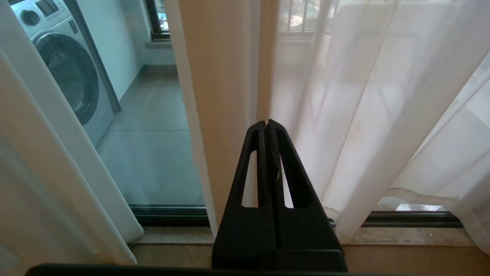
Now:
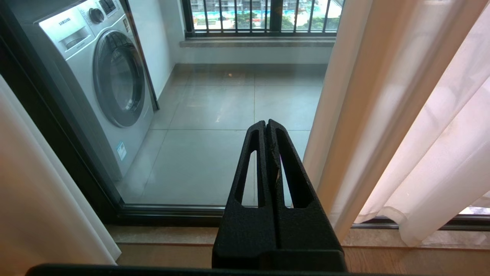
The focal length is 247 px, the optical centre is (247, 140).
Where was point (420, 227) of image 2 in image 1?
[348, 224]
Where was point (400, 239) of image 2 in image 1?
[336, 235]
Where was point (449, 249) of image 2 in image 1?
[382, 245]
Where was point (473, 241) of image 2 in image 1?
[405, 237]
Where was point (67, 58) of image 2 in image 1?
out of view
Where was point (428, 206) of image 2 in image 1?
[353, 204]
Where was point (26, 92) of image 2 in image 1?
out of view
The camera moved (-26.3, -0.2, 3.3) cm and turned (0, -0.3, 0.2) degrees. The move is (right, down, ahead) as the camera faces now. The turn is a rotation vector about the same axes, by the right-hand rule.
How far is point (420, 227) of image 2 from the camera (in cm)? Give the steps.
Match in image 1: (348, 224)
Lens distortion: small
Corrected for the turn = (348, 224) rotated by (0, 0.3, -0.2) degrees = (350, 224)
Shift in x = 350 - 420 = -70 px
Pixels from centre = 350 - 247 = 103 px
Depth = (focal length · move right - pixels from centre · move ahead) / shift = (247 · (-26.3) - 103 · 3.3) / (-70) = (-6496.1 - 339.9) / (-70) = -6836 / (-70) = 97.7 cm
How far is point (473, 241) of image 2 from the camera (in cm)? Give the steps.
Match in image 1: (405, 237)
Lens distortion: small
Corrected for the turn = (405, 237) rotated by (0, 0.3, -0.2) degrees = (407, 237)
Shift in x = 407 - 473 = -66 px
Pixels from centre = 407 - 247 = 160 px
Depth = (focal length · move right - pixels from centre · move ahead) / shift = (247 · (-26.3) - 160 · 3.3) / (-66) = (-6496.1 - 528) / (-66) = -7024.1 / (-66) = 106.4 cm
